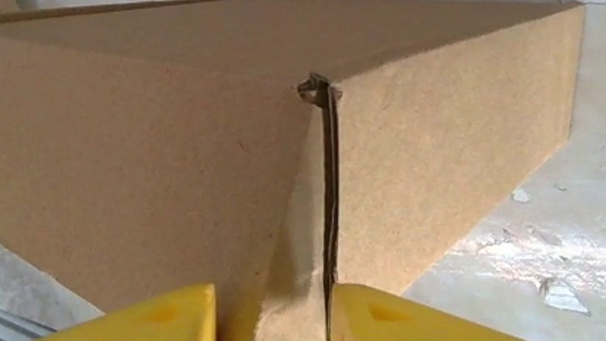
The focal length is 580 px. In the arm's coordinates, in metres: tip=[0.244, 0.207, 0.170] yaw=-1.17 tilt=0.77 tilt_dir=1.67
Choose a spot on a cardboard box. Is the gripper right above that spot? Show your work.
Cardboard box: pixel (272, 150)
Where the gripper would land: (304, 291)
Error right in the picture ≈ -0.006 m
Error up in the picture ≈ 0.025 m
Picture right, in the arm's axes = (cos(yaw), sin(yaw)) = (cos(-1.17), sin(-1.17)) = (0.390, -0.921)
Picture up, in the arm's axes = (-sin(yaw), cos(yaw)) = (0.921, 0.390)
Move = error right * picture right + error up * picture up = -0.006 * (0.390, -0.921) + 0.025 * (0.921, 0.390) = (0.021, 0.015) m
Target = tip + move = (0.244, 0.207) + (0.021, 0.015) = (0.265, 0.222) m
Distance to move = sqrt(0.021^2 + 0.015^2) = 0.026 m
Lined up (within 0.02 m)? 0.026 >= 0.02, so no
